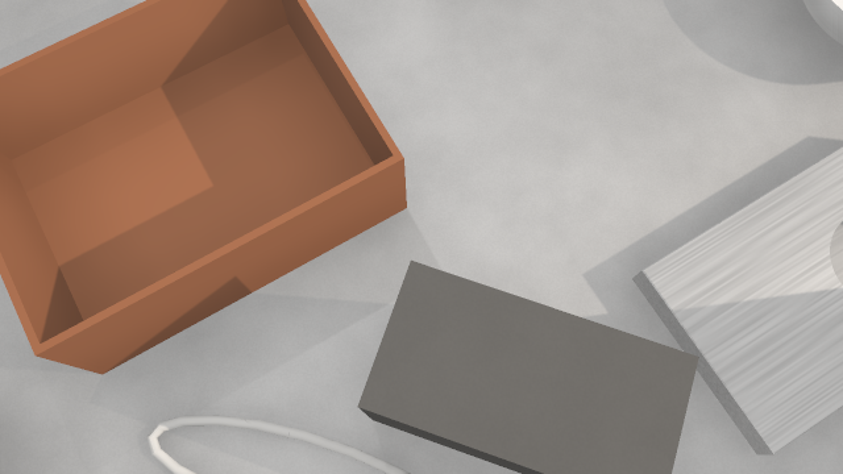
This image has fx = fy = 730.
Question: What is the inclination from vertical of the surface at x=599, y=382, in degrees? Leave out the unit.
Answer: 90

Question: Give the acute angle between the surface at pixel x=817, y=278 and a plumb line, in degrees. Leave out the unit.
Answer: 90

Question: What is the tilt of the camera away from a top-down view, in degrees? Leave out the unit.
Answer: 17

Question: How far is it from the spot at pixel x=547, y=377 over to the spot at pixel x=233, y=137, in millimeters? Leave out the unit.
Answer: 175

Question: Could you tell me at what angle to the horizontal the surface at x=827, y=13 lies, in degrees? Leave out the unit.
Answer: 64

